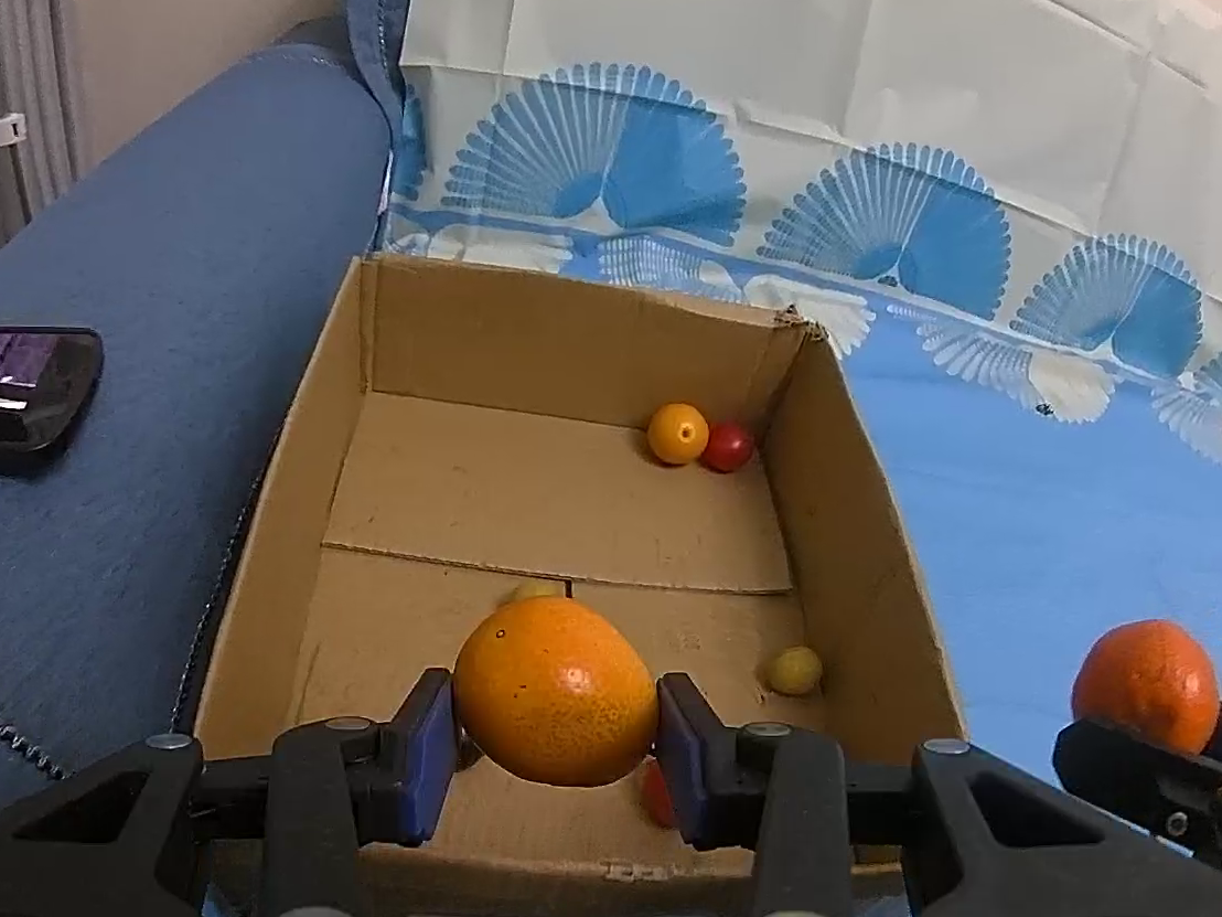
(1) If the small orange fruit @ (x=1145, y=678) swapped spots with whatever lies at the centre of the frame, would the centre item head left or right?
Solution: right
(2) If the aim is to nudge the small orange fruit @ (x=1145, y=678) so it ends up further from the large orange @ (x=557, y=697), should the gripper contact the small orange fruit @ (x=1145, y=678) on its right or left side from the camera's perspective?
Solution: left
